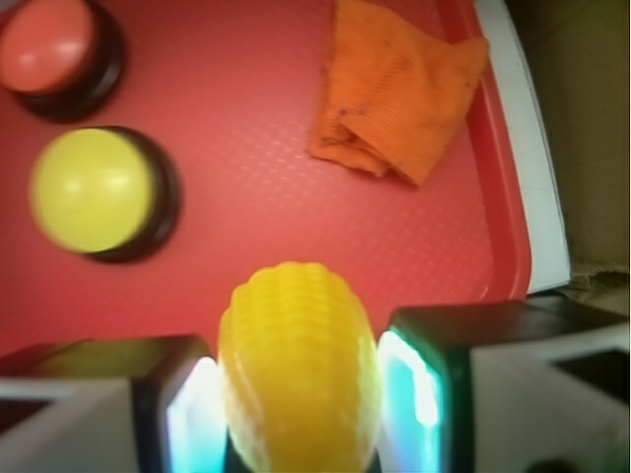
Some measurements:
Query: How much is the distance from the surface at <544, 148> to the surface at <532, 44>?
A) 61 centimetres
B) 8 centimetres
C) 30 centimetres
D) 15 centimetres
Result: B
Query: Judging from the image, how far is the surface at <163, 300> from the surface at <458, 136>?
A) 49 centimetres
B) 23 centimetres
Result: B
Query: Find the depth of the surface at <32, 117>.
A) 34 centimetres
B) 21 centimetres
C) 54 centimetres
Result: B
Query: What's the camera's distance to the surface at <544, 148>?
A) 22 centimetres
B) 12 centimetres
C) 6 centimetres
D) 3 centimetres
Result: A
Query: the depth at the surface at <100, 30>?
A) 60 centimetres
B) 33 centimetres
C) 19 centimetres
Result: C
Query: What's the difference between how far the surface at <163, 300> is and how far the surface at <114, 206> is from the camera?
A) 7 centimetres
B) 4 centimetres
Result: B
